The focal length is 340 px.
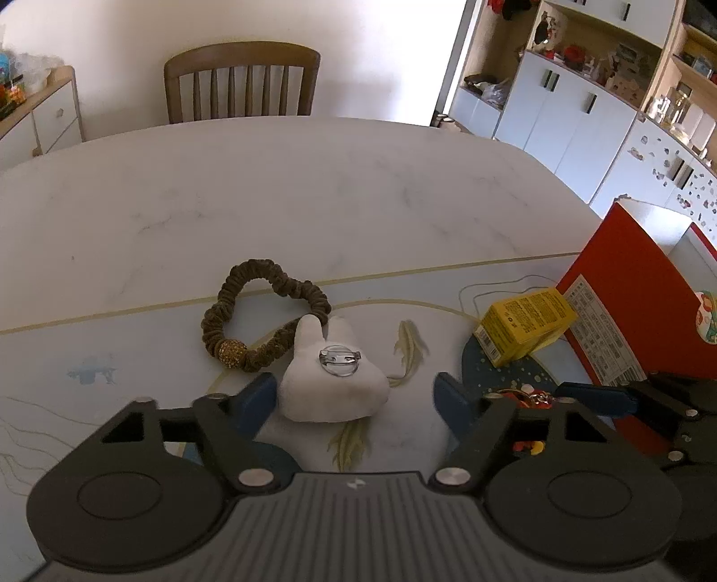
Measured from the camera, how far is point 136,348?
162 mm

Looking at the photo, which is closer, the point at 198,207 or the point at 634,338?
the point at 634,338

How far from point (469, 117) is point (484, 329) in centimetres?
283.4

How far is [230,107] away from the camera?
83.5 cm

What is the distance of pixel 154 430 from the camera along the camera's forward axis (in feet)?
0.24

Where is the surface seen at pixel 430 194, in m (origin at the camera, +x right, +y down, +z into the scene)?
(0.074, -0.104, 0.319)

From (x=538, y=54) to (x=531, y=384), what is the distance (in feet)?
8.23

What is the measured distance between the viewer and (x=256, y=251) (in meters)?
0.23

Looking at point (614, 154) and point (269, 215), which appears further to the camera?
point (614, 154)

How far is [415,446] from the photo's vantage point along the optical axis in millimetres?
159

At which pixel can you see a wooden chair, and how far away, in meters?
(249, 54), 0.719 meters

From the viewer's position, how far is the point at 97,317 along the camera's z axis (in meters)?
0.17

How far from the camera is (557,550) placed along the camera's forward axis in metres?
0.03

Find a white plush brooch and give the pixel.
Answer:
(333,380)

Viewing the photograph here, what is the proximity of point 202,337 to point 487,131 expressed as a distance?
2746 millimetres

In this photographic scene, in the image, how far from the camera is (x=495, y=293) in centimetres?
24.4

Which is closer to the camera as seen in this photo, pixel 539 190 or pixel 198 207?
pixel 198 207

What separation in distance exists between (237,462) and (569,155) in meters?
2.31

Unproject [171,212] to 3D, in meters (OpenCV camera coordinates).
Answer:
(-0.151, -0.071, 0.239)

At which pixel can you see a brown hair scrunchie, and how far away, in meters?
(260, 320), 0.191 meters
